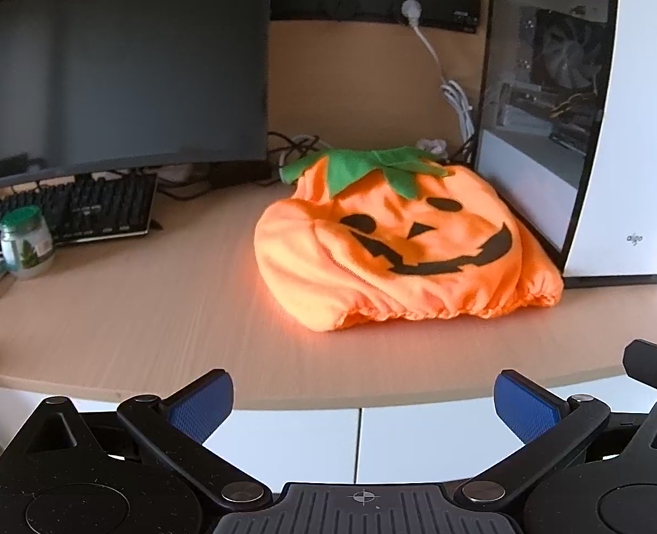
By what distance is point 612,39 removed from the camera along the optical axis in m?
0.289

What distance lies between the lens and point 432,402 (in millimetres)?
320

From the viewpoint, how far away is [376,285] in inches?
14.82

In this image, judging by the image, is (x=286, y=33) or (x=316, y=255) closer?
(x=316, y=255)

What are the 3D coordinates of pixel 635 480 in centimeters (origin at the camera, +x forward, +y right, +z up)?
(5.0, 5.3, -3.8)

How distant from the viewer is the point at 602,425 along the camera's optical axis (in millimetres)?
74

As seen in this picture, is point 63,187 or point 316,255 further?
point 63,187

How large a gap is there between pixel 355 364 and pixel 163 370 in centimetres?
17.6

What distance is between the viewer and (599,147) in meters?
0.352

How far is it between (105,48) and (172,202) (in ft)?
0.961

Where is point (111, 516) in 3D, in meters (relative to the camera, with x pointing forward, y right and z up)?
(0.050, -0.035, -0.039)

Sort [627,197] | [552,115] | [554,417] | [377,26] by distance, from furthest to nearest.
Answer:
1. [377,26]
2. [552,115]
3. [627,197]
4. [554,417]

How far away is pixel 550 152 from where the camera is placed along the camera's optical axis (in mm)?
458

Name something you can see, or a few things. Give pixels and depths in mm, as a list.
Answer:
- wooden desk (143, 329): 398 mm
- white computer case (624, 132): 341 mm
- orange pumpkin costume (405, 247): 459 mm
- dark monitor (99, 61): 509 mm

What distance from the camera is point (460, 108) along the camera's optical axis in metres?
0.725

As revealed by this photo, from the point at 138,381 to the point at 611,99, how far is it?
533mm

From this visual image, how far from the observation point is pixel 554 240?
45.3cm

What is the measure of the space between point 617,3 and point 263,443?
0.541m
